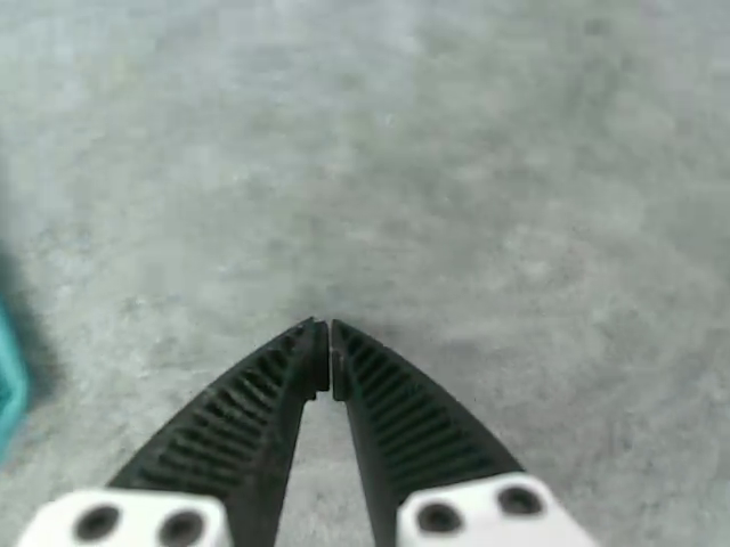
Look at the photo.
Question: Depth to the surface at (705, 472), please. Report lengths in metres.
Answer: 0.136 m

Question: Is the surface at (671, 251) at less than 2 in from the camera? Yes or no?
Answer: no

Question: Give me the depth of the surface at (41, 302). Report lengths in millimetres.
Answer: 120 mm

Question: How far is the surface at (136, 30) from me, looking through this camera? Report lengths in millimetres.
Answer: 108 mm

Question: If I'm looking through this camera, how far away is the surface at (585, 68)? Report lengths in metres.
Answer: 0.113 m

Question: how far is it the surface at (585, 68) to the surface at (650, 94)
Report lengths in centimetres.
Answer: 1.6 cm

